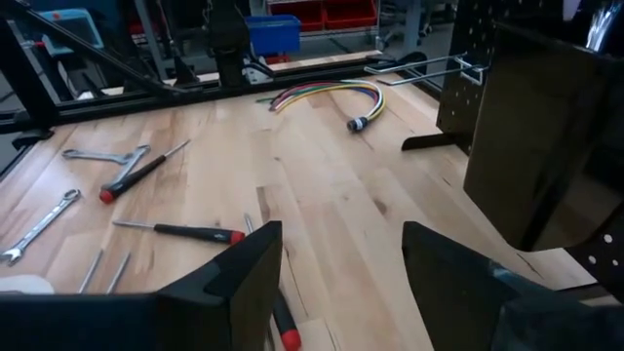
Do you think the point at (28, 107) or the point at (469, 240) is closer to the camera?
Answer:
The point at (469, 240)
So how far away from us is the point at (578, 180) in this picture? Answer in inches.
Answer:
6.9 inches
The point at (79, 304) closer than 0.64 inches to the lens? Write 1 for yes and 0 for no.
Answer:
0
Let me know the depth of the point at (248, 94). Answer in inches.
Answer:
26.4 inches
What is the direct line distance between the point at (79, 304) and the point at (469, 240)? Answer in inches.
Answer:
13.4 inches
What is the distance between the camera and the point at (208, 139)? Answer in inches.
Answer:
20.5 inches
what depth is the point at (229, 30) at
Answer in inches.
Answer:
23.0 inches
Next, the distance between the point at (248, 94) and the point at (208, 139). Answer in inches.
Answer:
7.5 inches
